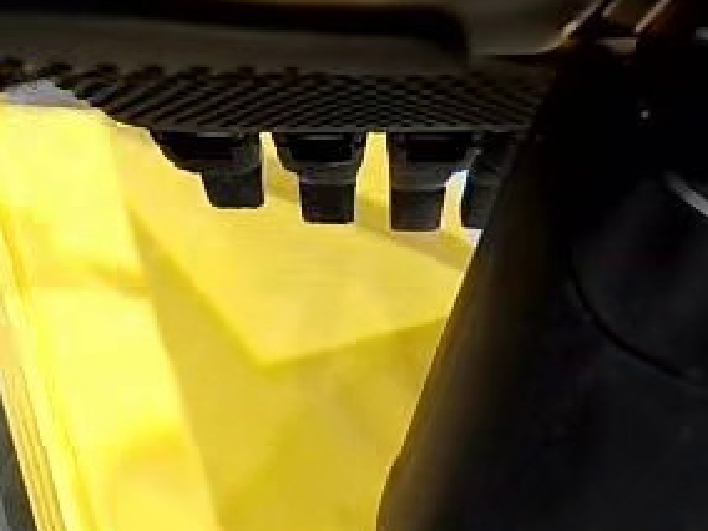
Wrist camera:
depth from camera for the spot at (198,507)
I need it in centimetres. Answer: 53.5 cm.
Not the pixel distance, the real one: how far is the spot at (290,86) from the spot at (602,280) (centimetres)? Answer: 3.5 cm.
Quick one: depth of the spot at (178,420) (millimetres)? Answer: 537 mm.
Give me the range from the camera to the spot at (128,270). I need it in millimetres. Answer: 530 mm.
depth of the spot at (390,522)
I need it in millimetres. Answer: 85 mm.
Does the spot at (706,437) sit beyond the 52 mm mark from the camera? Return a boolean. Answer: True
